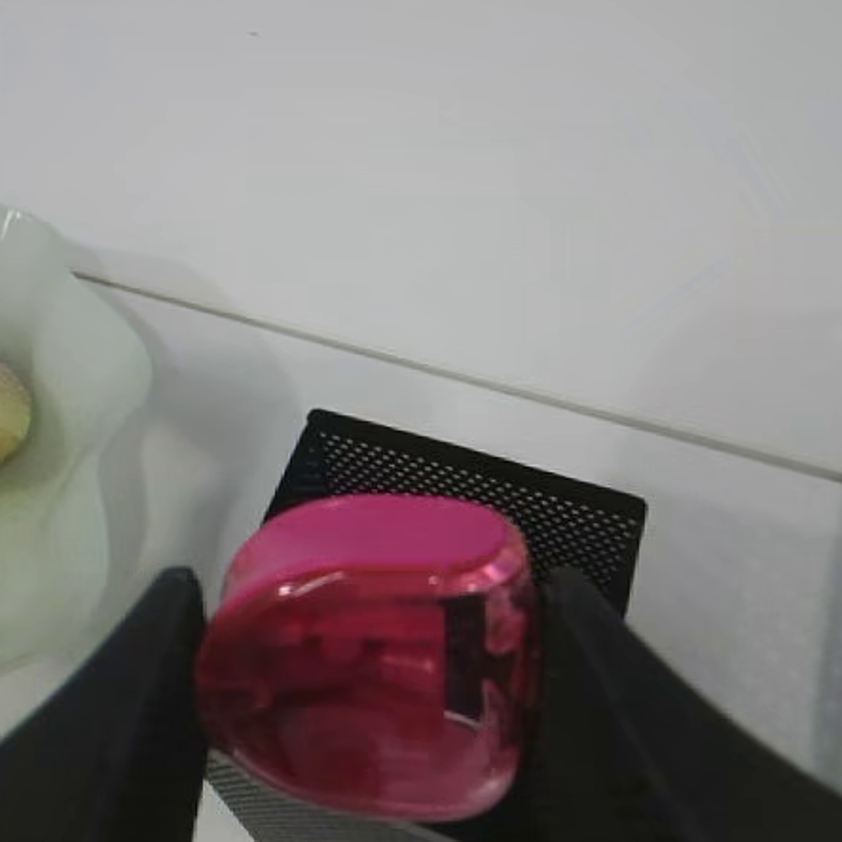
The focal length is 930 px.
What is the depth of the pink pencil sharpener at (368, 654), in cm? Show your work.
Real size ≈ 3.8 cm
Edge pixels: (351, 809), (386, 495)
Size in pixels = √((386 − 351)² + (809 − 495)²) = 316 px
Depth = focal length × real size / size in pixels = 930 × 3.8 / 316 = 11.2 cm
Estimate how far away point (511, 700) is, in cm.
10.8
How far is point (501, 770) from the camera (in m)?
0.111
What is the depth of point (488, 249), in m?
0.365
